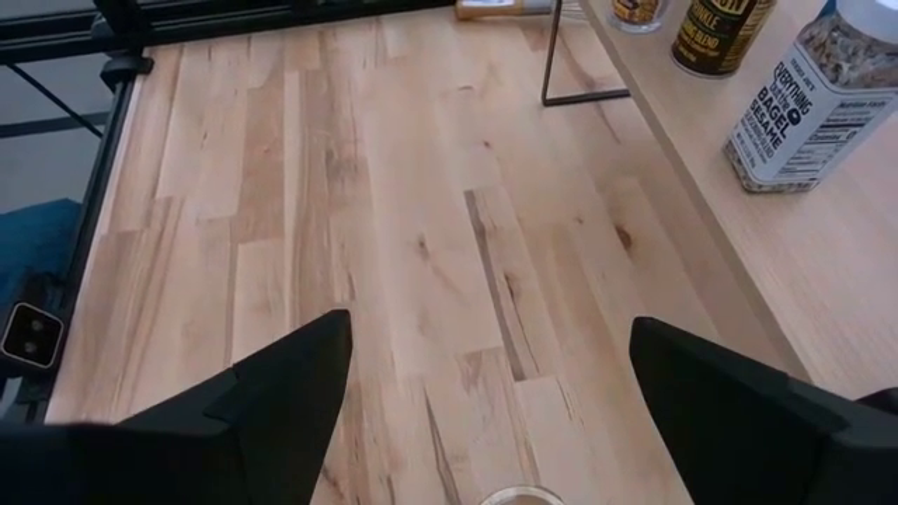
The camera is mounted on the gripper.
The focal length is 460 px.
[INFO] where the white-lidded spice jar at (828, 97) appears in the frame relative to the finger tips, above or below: above
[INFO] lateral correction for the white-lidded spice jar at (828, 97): right
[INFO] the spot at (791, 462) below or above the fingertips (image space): below
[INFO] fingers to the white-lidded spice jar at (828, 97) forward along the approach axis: 12.3 centimeters
